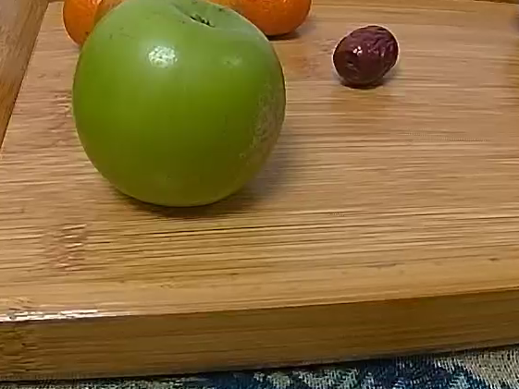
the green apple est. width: 2.3 inches
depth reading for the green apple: 6.8 inches
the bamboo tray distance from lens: 8.0 inches
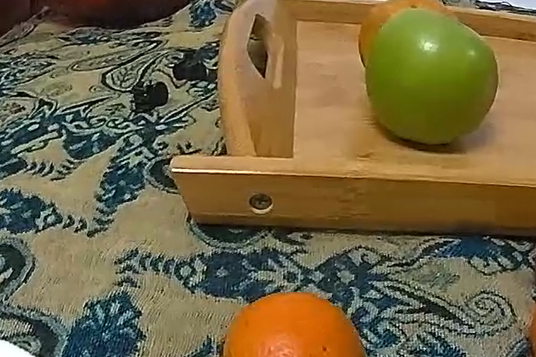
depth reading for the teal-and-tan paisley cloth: 10.4 inches
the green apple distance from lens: 10.1 inches
